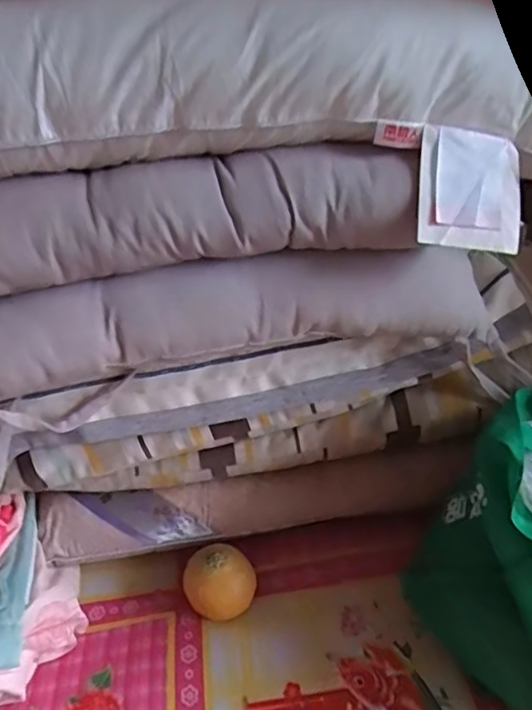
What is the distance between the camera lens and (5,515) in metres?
0.562

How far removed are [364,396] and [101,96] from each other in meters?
0.320

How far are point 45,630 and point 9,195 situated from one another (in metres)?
0.365

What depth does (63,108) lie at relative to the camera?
37.2cm

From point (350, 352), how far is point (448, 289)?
107mm

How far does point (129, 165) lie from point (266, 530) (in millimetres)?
372

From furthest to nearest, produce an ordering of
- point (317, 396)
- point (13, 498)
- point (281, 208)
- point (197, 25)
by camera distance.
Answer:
point (13, 498) → point (317, 396) → point (281, 208) → point (197, 25)

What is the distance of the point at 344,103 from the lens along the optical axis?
15.33 inches

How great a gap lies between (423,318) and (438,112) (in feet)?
0.498

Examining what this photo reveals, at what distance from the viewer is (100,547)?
58.2 centimetres

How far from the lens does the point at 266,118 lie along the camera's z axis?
1.275 feet

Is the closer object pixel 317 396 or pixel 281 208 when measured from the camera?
pixel 281 208

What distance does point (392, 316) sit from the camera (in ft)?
1.496

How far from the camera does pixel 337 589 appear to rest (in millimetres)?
575

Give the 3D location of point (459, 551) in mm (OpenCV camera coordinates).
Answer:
(157, 159, 473)

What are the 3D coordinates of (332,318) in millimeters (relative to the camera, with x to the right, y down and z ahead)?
(52, -28, 456)

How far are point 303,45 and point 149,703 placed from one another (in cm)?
52.4

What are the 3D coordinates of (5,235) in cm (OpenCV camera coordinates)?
(-17.6, -8.1, 39.5)

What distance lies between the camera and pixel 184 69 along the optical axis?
369 millimetres

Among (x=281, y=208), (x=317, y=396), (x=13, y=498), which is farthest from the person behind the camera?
(x=13, y=498)

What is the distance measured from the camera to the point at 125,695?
19.92 inches

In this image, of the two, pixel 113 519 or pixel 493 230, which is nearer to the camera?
pixel 493 230

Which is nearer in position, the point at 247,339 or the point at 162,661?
the point at 247,339
